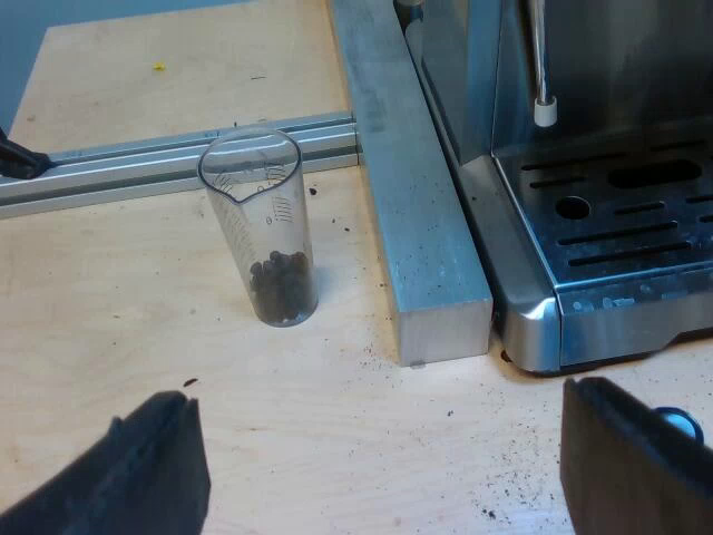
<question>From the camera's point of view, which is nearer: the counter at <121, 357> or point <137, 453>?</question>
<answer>Point <137, 453>.</answer>
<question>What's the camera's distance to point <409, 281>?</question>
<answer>Approx. 35.9 cm.</answer>
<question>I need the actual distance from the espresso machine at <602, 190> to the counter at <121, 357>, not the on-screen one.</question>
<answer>Approx. 29.5 cm.</answer>
